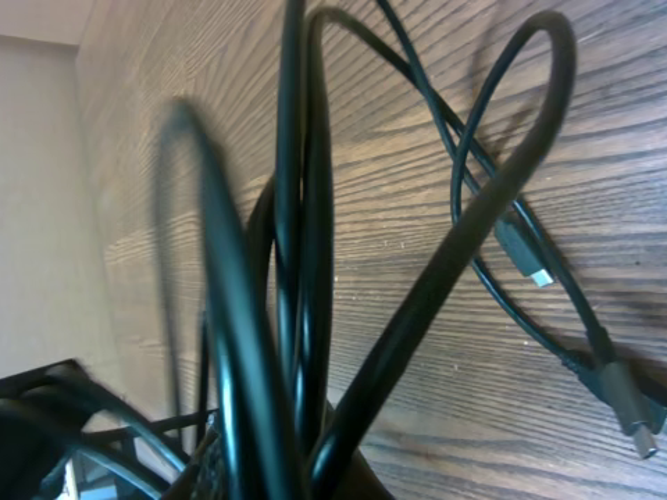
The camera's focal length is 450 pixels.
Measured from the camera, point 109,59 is 25.3 inches away.
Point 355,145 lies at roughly 10.7 inches from the camera.
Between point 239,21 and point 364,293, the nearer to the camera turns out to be point 364,293.
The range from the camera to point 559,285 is 7.6 inches.
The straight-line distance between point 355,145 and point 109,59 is 21.9 inches.
